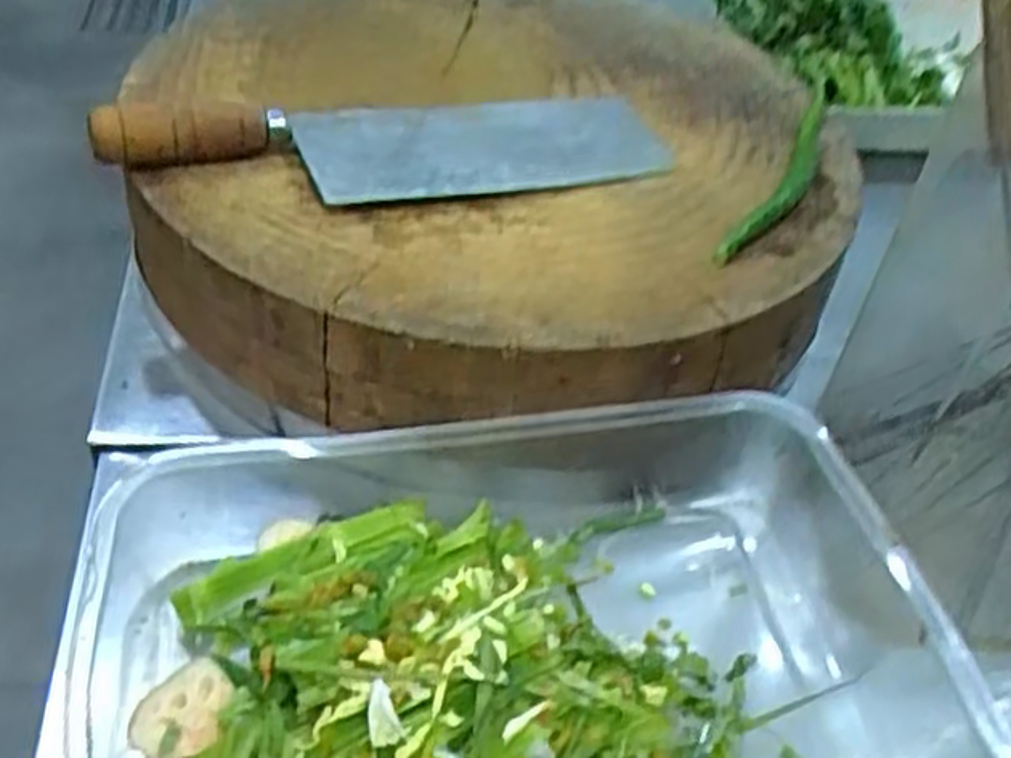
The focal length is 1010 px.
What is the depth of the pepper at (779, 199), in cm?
60.8
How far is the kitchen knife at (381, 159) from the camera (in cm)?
58.2
